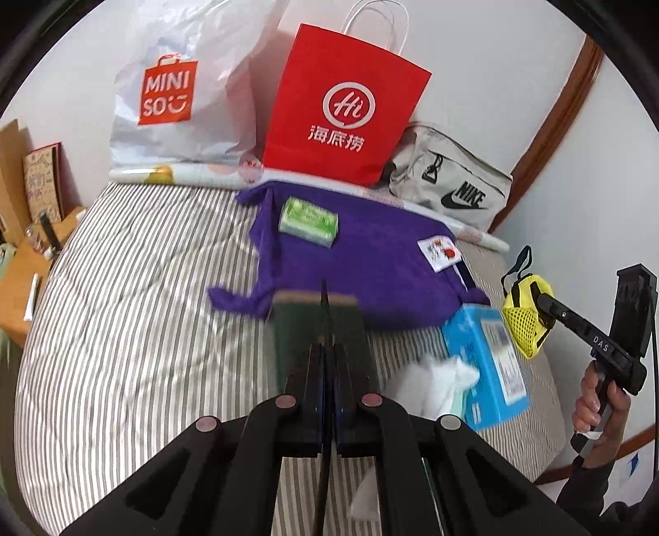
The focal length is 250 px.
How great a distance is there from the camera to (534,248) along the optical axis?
565mm

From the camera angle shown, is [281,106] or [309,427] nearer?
[309,427]

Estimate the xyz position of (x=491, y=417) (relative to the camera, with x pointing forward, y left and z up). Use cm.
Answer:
(20.9, -18.5, -14.5)

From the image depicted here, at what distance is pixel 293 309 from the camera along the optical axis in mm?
199

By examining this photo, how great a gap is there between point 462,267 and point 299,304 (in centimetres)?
32.6

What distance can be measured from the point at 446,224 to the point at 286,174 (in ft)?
1.082

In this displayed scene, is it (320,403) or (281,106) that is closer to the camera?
(320,403)

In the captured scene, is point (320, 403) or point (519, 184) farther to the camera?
point (519, 184)

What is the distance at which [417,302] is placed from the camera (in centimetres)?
31.3

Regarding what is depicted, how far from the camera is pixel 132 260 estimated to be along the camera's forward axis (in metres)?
0.234

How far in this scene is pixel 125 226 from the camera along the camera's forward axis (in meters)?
0.253

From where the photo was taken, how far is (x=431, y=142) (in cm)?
41.1

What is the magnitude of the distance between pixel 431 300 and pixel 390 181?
1.017ft

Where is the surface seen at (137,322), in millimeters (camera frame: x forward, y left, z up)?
(201, 188, -36)

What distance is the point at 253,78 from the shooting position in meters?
0.288

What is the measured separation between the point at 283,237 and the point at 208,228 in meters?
0.102

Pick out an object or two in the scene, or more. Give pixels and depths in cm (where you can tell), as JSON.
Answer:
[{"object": "dark green book", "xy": [312, 326], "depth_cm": 19.5}, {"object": "red paper bag", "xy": [342, 107], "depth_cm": 33.1}, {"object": "white Miniso bag", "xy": [176, 91]}, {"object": "purple towel", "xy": [363, 260], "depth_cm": 34.8}, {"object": "grey Nike bag", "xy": [449, 182], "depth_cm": 44.0}, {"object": "striped bed", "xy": [131, 297], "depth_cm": 21.2}]

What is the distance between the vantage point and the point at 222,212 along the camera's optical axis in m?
0.321
